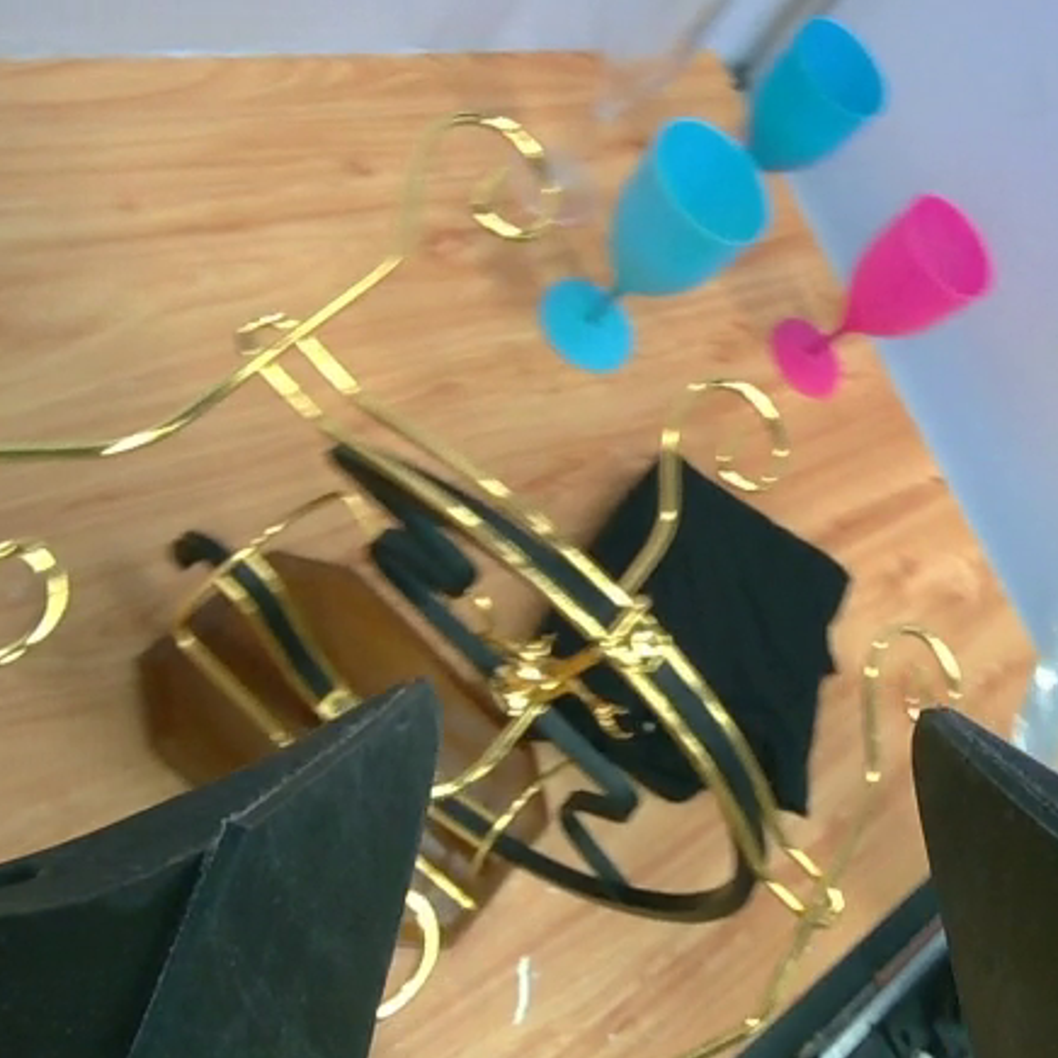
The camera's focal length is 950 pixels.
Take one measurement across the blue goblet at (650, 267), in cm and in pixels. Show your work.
Physical span ≈ 18.3 cm
Edge pixels: (581, 367), (737, 144)
Apparent span = sqrt((737 - 581)^2 + (367 - 144)^2) = 272 px
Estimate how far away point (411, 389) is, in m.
0.596
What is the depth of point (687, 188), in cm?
60.0
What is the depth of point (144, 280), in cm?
52.7
